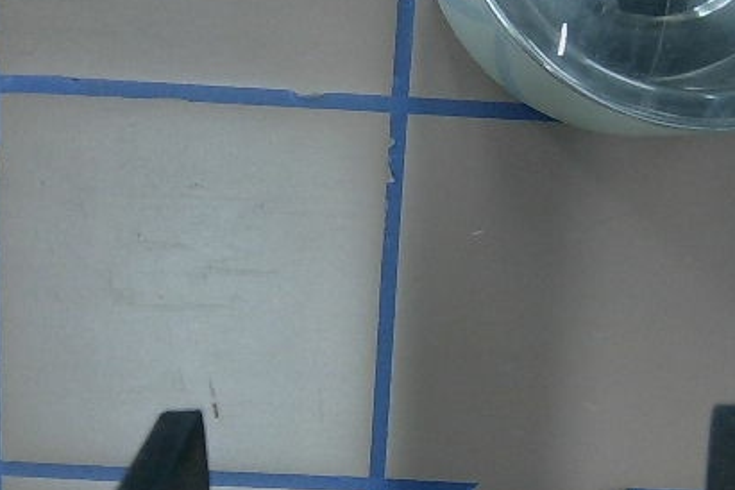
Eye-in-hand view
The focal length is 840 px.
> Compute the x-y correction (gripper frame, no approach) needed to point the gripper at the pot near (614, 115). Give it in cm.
right: 8.0 centimetres and up: 4.4 centimetres
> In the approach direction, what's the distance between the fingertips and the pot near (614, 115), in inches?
around 8.8 inches
